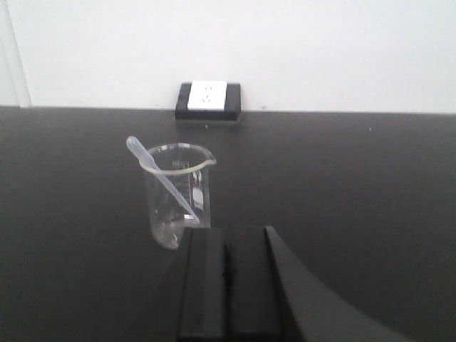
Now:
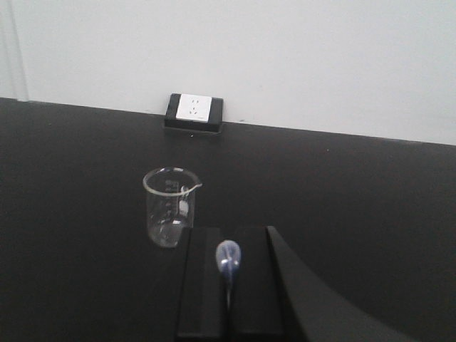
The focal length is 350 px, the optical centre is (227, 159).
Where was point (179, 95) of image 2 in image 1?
[190, 83]
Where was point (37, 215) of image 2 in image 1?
[18, 218]
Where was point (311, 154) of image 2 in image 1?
[348, 135]
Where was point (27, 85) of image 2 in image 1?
[29, 91]
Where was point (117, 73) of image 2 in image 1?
[121, 66]
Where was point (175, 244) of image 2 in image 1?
hidden
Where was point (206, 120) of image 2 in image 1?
[221, 107]
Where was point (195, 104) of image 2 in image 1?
[208, 91]
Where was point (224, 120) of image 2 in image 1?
[243, 108]
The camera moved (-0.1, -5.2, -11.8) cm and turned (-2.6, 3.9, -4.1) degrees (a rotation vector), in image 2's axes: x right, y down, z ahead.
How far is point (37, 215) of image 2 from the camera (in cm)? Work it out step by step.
In image 1: (18, 218)
Lens distortion: small
Corrected for the turn = (18, 218) rotated by (2.6, -3.9, 4.1) degrees = (-18, 188)
Parallax in x = -18 - 37 = -55 px
Pixels from centre = -18 - 227 = -245 px
Depth = (focal length · move right - pixels from centre · move ahead) / parallax = (350 · (-0.1) - (-245) · (-11.8)) / (-55) = (-35 - 2891) / (-55) = -2926 / (-55) = 53.2 cm
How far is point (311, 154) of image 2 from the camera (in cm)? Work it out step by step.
In image 1: (348, 135)
Lens distortion: small
Corrected for the turn = (348, 135) rotated by (2.6, -3.9, 4.1) degrees = (324, 127)
Parallax in y = 127 - 154 = -27 px
Pixels from centre = 127 - 159 = -32 px
Depth = (focal length · move down - pixels from centre · move ahead) / parallax = (350 · (-5.2) - (-32) · (-11.8)) / (-27) = (-1820 - 377.6) / (-27) = -2197.6 / (-27) = 81.4 cm
